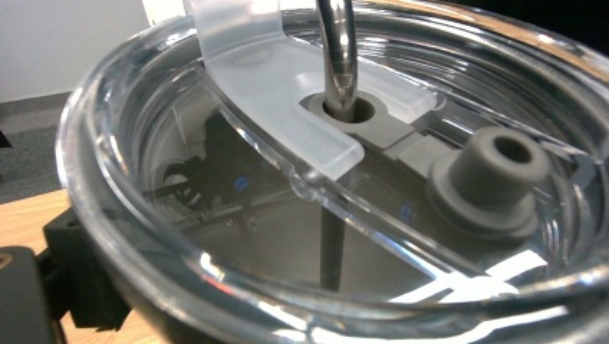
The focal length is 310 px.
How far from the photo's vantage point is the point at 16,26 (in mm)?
1251

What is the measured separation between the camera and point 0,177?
1.149 m

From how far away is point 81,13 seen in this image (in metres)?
1.294

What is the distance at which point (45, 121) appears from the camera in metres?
1.385

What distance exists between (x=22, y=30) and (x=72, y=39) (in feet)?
0.532

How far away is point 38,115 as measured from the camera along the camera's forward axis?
140.8 centimetres

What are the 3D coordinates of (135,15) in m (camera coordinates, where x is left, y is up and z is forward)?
(0.753, 0.703, 1.378)

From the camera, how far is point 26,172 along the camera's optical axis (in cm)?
117.0

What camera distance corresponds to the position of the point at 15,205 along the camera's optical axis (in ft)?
1.181

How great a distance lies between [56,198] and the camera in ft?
1.209

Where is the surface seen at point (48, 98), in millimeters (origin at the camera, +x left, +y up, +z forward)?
(1233, 357, 1486)
